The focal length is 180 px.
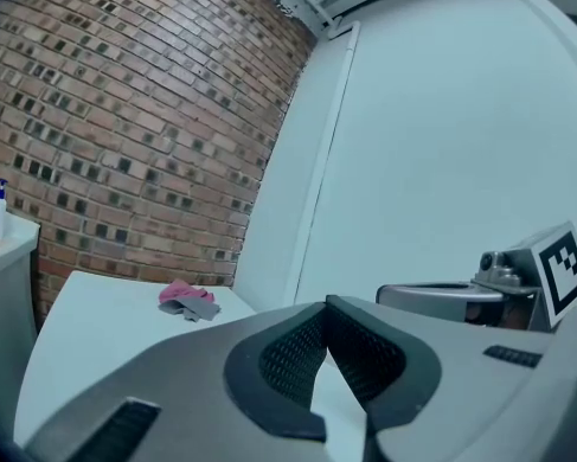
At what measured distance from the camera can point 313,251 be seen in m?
0.563

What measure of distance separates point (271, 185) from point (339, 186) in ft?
1.211

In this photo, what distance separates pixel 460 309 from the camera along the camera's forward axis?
9.3cm

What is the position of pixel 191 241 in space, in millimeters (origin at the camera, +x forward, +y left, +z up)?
(732, 409, -46)

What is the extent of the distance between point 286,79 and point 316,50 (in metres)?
0.435

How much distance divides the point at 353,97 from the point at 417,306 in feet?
2.536

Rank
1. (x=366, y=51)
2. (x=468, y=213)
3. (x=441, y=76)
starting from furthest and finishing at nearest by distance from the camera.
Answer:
(x=366, y=51)
(x=441, y=76)
(x=468, y=213)

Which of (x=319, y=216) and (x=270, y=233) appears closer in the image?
(x=319, y=216)

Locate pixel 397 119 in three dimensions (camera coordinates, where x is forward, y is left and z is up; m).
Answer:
(0.433, -0.336, 0.356)

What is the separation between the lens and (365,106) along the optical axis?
1.731 ft

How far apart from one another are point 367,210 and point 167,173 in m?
0.729

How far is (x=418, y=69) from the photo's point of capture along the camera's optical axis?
385mm

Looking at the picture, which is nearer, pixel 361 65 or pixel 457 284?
pixel 457 284

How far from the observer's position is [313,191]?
0.582m

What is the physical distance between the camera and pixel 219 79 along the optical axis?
0.644 meters

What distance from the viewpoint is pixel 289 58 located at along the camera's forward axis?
0.824 m

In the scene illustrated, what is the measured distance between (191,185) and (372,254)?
0.713 metres

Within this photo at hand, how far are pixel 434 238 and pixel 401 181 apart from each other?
0.575 feet

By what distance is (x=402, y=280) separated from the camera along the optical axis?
1.199 ft

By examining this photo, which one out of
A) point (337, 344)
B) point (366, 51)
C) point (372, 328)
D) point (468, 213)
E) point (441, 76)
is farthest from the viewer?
point (366, 51)

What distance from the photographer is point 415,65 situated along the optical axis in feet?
1.297

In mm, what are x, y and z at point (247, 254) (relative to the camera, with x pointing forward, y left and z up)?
(841, 194, -108)

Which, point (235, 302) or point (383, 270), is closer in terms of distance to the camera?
point (383, 270)
